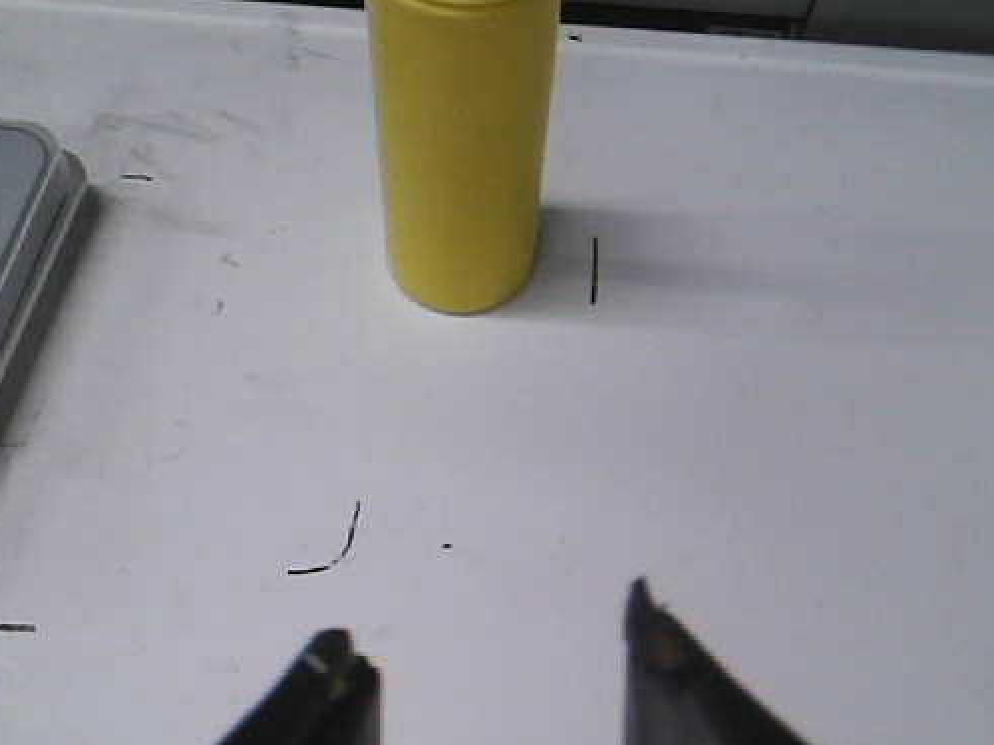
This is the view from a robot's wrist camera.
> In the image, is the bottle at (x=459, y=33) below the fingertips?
no
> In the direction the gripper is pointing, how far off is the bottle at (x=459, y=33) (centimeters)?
21.0 cm
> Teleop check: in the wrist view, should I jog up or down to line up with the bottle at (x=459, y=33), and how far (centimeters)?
up 7.5 cm
